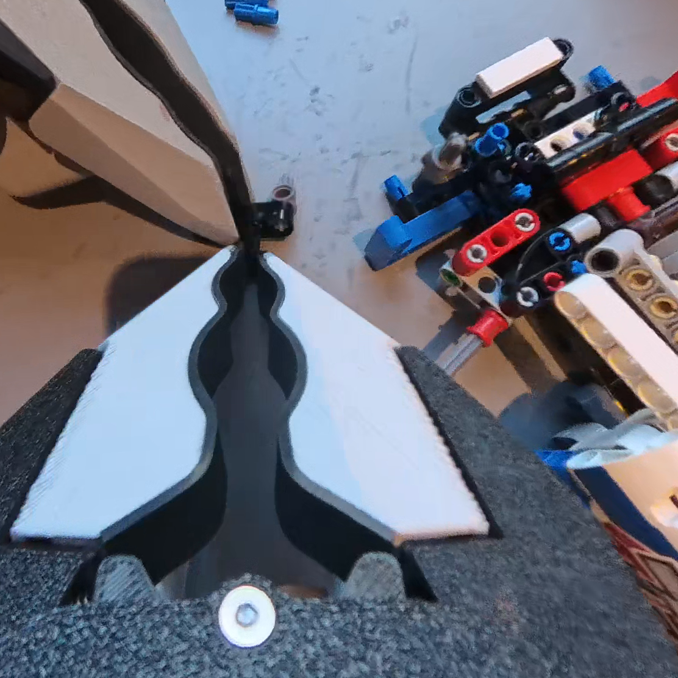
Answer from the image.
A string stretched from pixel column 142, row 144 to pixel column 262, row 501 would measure 10.1cm.
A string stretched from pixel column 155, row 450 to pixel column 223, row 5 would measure 16.9cm.
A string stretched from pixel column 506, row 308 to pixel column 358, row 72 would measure 9.7cm.
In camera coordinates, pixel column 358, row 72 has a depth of 16.9cm.
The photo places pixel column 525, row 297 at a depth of 13.5cm.
